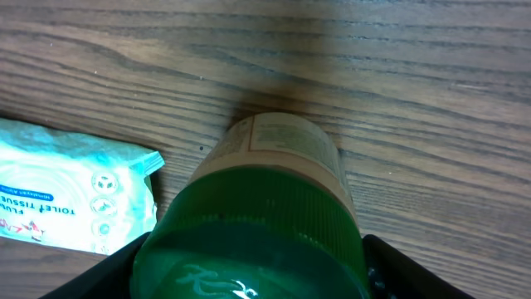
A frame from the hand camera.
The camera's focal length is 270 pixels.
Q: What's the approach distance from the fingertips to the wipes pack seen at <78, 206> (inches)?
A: Along where the gripper points, the separation between its tips and the wipes pack seen at <78, 206> is 2 in.
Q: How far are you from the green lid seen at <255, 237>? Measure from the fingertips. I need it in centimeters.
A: The Euclidean distance from the gripper fingertips to the green lid seen at <255, 237> is 4 cm.
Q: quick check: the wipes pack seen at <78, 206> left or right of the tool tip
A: Relative to the end effector, the wipes pack seen at <78, 206> falls on the left.
